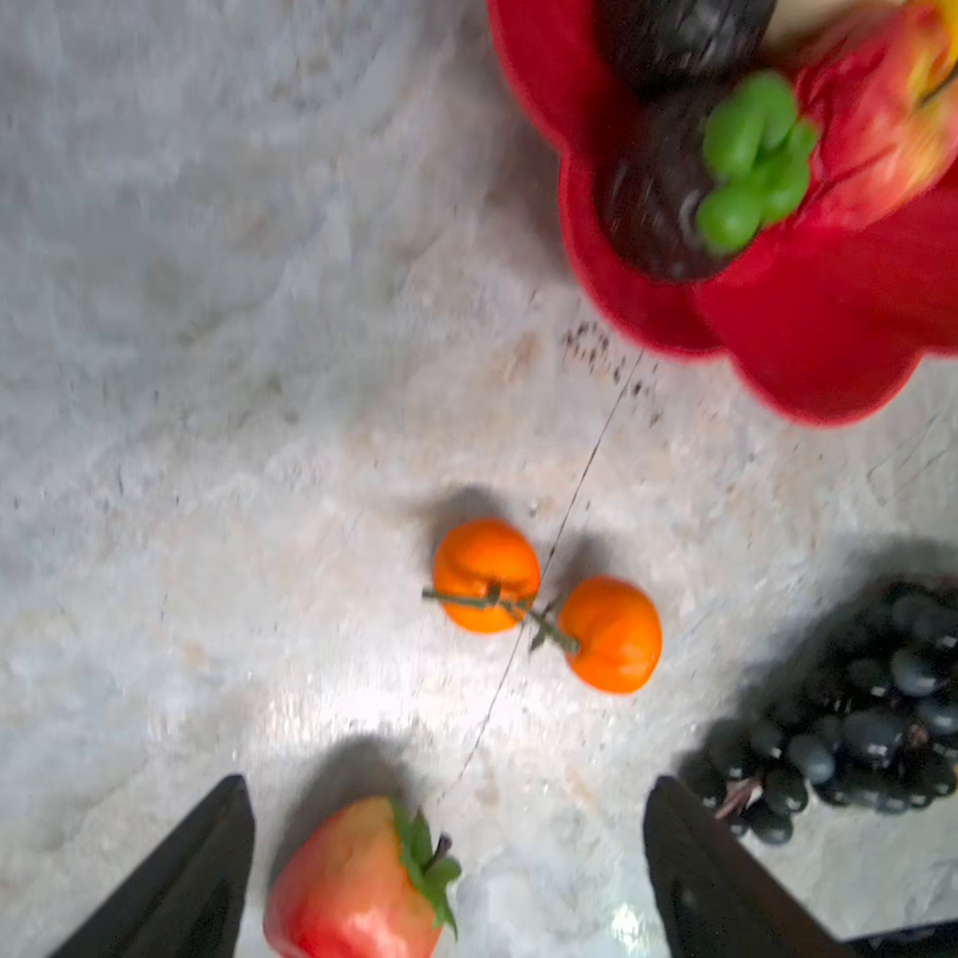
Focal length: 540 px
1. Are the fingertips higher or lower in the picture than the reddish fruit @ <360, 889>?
higher
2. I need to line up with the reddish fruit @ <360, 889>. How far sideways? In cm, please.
left 2.8 cm
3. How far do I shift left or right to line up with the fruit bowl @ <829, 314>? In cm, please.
right 16.7 cm
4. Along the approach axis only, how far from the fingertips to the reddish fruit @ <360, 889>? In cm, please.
4.5 cm
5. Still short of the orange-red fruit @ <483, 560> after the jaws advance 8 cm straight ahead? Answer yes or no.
yes
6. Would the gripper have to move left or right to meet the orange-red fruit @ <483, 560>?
right
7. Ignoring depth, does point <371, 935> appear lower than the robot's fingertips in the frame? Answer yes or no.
yes
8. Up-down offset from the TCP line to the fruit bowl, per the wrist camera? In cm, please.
up 4.9 cm
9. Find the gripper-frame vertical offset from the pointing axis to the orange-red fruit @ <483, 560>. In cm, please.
down 2.4 cm
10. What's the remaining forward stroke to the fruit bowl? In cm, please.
17.4 cm
